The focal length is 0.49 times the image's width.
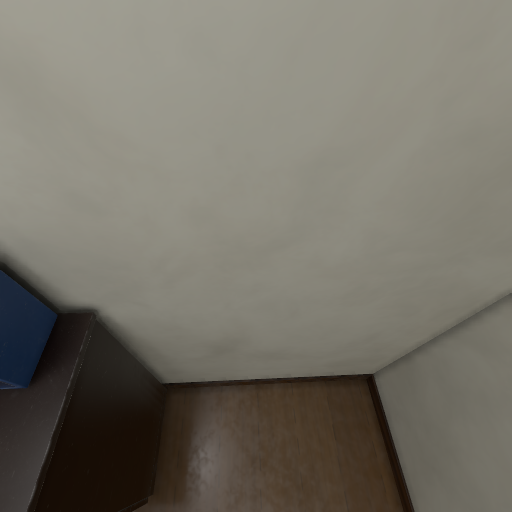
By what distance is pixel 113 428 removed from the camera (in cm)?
77.7

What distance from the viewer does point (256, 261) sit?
541 millimetres

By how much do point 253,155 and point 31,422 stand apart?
64.2cm

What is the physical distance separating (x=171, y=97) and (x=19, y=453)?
0.657 m

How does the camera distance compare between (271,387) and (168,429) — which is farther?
(271,387)

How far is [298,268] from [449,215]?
28.6cm

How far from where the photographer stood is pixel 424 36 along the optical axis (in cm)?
25.6

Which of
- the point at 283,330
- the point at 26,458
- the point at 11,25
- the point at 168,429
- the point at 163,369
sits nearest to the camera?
the point at 11,25

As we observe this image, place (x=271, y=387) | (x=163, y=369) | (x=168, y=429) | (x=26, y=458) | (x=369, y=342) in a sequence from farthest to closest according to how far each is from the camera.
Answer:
(x=271, y=387), (x=168, y=429), (x=163, y=369), (x=369, y=342), (x=26, y=458)

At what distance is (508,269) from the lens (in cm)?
62.5

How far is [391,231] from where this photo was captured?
1.603 feet

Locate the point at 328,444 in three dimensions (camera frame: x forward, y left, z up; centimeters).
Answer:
(130.7, -35.8, -93.0)

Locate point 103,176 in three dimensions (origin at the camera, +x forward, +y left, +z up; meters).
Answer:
(0.361, 0.208, 0.108)

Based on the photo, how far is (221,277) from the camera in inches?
22.89

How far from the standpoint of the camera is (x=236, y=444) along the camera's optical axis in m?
1.282

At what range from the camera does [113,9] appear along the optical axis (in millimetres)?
229

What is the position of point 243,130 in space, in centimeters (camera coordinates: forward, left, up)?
(32.1, 1.5, 15.2)

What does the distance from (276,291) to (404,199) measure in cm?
34.0

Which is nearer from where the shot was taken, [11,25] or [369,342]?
[11,25]

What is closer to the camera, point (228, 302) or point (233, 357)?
point (228, 302)

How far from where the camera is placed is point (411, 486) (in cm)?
114.1

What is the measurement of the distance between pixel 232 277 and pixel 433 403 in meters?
0.991

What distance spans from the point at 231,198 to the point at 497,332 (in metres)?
0.876
